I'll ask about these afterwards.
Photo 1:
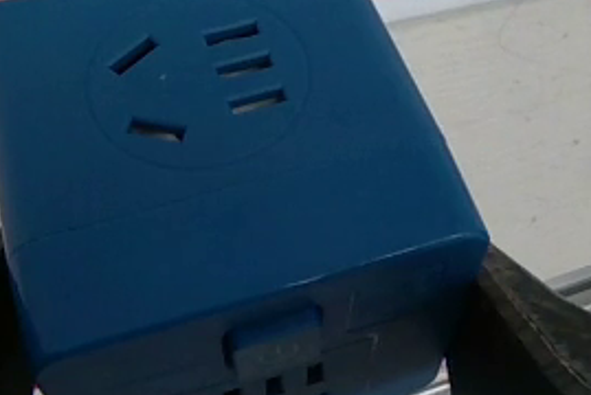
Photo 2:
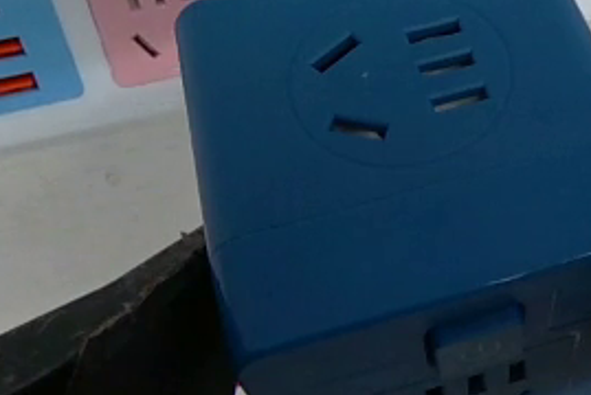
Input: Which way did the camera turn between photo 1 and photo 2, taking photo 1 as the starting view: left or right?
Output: Left.
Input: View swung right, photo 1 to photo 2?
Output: No.
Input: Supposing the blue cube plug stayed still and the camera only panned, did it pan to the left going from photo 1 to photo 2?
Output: Yes.
